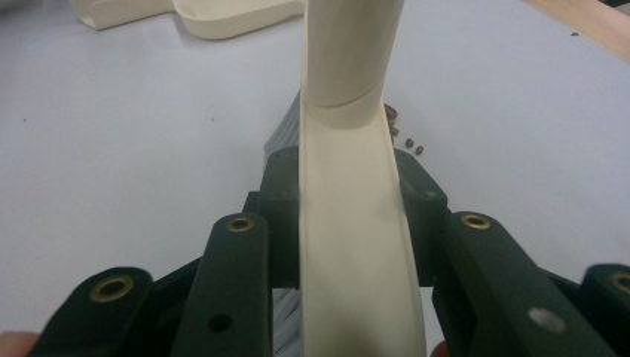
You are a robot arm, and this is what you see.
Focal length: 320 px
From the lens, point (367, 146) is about nine centimetres away.
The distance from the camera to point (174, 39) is twenty-seven centimetres.
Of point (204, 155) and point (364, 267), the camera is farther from point (204, 155).
